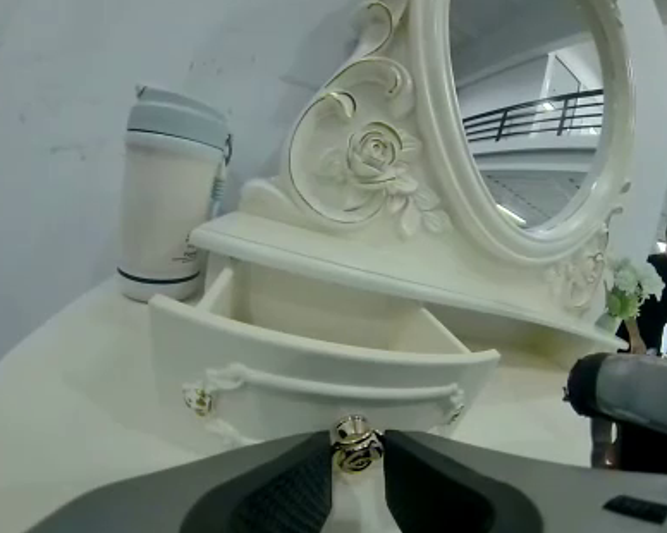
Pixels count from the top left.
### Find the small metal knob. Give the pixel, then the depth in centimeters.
(x=354, y=444), 9 centimeters

